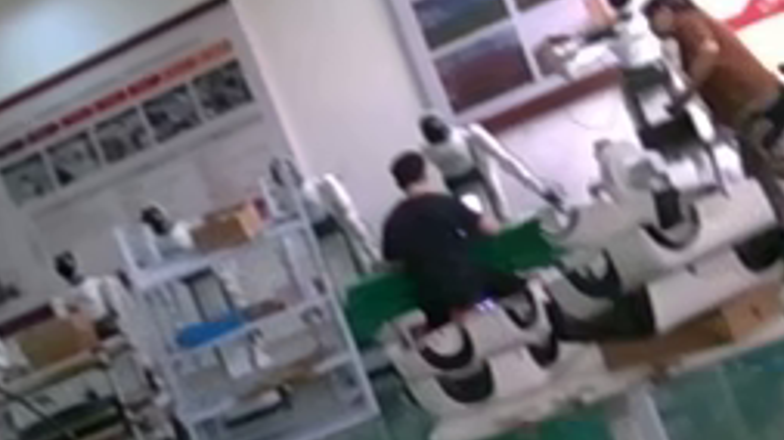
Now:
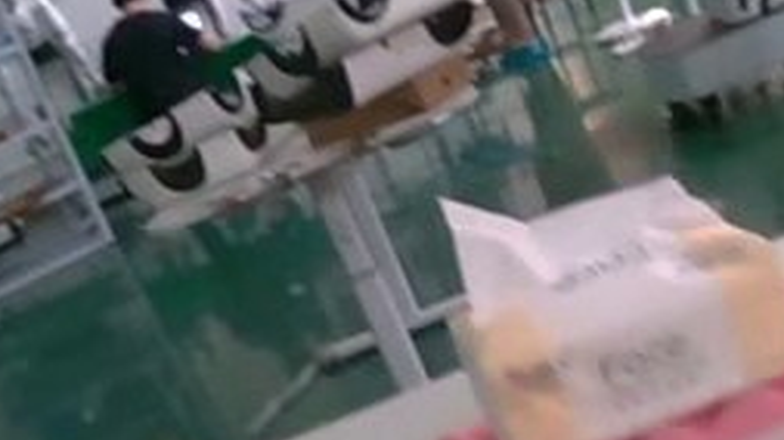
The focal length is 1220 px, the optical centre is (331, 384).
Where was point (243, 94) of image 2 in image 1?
[537, 309]
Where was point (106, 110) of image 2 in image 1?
[382, 287]
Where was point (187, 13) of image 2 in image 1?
[468, 196]
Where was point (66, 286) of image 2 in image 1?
out of view
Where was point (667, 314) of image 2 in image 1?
out of view
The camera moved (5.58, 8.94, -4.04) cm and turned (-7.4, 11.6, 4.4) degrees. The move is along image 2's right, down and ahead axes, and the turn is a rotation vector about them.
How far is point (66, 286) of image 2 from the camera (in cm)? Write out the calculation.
Same point in image 1: out of view, so can't triangulate
Depth by eye: about 563.3 cm
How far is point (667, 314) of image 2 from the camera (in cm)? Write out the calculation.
Same point in image 1: out of view, so can't triangulate
Depth by eye: about 57.5 cm
